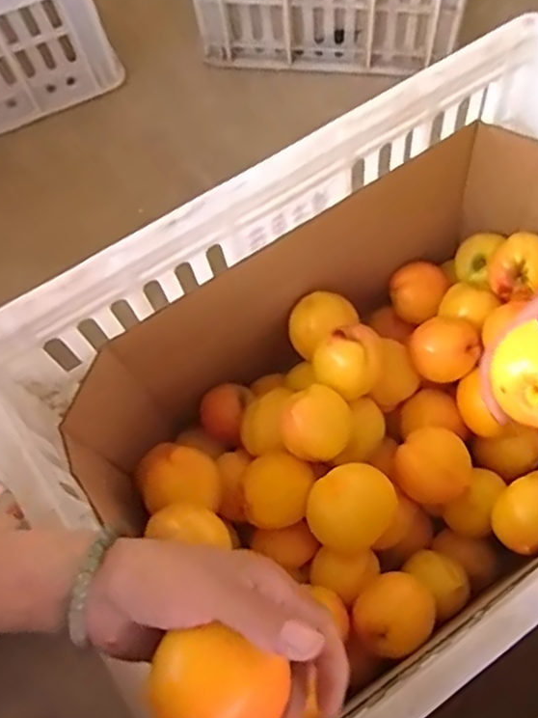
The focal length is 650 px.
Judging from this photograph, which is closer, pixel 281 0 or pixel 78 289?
pixel 78 289

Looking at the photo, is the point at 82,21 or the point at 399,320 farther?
the point at 82,21

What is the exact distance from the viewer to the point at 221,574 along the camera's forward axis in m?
0.286

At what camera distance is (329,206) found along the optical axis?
52.6cm

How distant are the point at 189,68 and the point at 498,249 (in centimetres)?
55.1

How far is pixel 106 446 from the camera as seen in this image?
0.532m

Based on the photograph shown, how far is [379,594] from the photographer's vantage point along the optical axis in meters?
0.483

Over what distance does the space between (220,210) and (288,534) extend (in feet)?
0.862

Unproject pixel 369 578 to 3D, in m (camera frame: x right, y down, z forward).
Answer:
(0.083, 0.181, 0.506)

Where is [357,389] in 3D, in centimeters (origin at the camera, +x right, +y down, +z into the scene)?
(7.7, 2.8, 54.5)

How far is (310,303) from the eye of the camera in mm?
595

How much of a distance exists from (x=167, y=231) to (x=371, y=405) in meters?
0.231

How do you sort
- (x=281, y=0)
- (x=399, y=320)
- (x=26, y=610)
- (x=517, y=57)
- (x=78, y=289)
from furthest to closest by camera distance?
(x=281, y=0) → (x=399, y=320) → (x=517, y=57) → (x=78, y=289) → (x=26, y=610)

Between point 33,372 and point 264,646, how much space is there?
297 mm

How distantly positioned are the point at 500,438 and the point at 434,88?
0.296 meters

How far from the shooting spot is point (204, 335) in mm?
567

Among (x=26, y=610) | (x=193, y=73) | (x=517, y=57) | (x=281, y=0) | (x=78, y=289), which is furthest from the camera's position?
(x=193, y=73)

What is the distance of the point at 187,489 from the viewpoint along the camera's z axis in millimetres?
512

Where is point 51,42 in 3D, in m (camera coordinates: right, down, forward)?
(-0.242, -0.359, 0.853)

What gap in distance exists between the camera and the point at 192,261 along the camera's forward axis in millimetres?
489

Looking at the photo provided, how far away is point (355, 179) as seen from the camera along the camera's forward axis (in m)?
0.524

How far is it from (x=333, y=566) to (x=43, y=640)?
321 millimetres

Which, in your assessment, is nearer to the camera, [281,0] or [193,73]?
[281,0]
